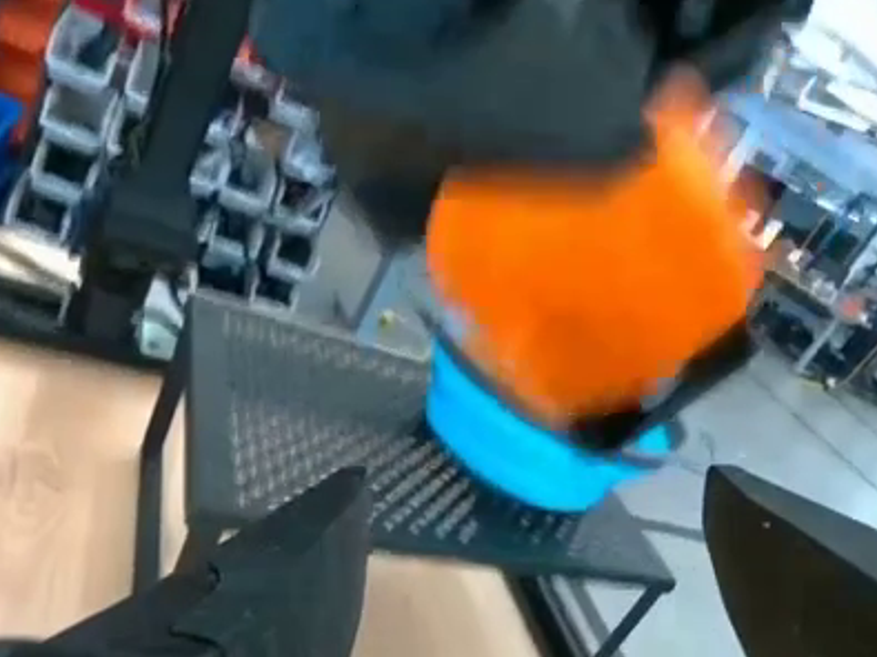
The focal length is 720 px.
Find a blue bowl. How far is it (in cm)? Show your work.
Position in the image: (558, 476)
Edges: (427, 402), (639, 476)
Size in the image = √((639 − 427)² + (476 − 402)²) = 225 px
Real size ≈ 14.2 cm
Depth = focal length × real size / size in the image = 720 × 14.2 / 225 = 45.4 cm
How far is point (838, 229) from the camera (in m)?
5.336
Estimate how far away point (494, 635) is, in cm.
55.6
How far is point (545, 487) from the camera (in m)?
0.440
